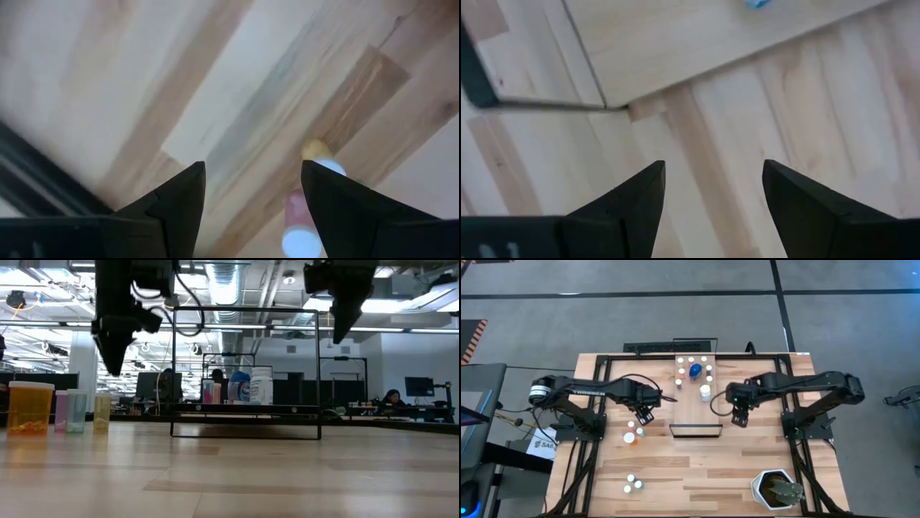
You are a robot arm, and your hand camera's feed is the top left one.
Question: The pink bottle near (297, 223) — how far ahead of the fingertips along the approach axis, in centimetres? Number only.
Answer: 3.6

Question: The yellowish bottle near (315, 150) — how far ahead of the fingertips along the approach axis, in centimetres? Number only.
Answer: 7.8

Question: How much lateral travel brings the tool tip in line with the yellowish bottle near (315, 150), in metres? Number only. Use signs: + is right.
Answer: +0.058

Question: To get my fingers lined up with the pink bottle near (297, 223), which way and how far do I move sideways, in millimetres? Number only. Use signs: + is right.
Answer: +37

